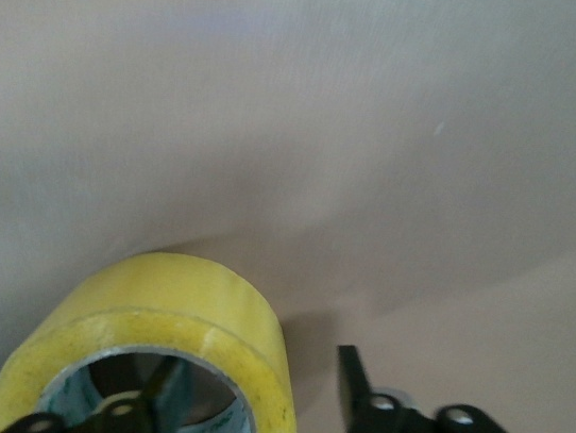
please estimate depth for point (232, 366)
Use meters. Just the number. 0.136
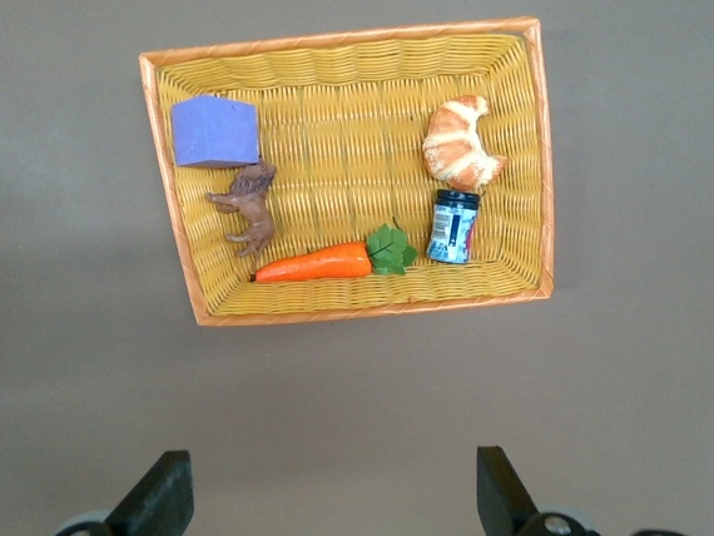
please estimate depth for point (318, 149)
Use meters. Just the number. 0.552
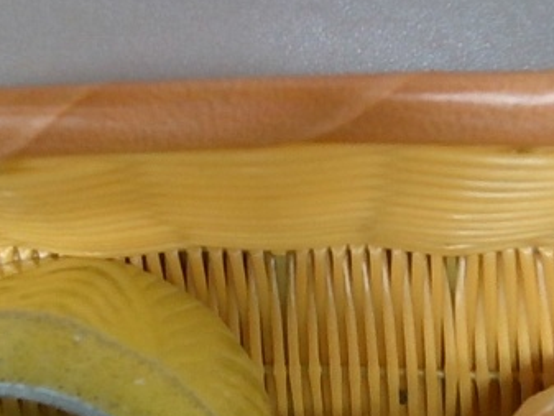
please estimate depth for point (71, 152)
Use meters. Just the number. 0.101
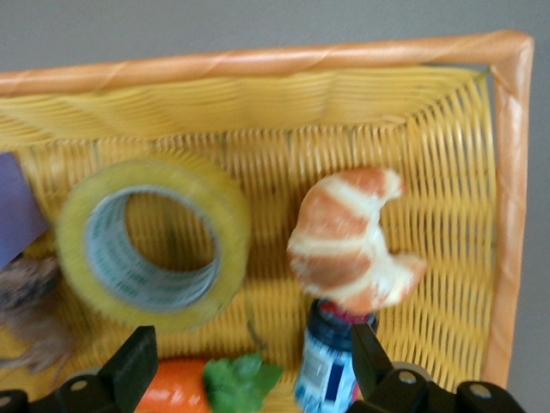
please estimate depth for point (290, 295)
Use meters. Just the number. 0.252
